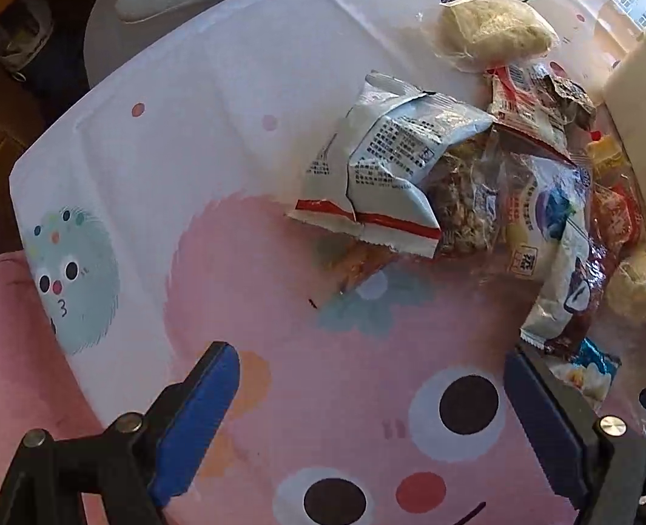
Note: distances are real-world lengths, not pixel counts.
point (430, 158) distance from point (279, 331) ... 13.6 centimeters
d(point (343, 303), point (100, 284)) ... 17.8 centimeters
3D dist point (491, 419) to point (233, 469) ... 17.7 centimeters
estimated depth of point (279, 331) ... 23.1 centimeters
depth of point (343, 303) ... 23.2 centimeters
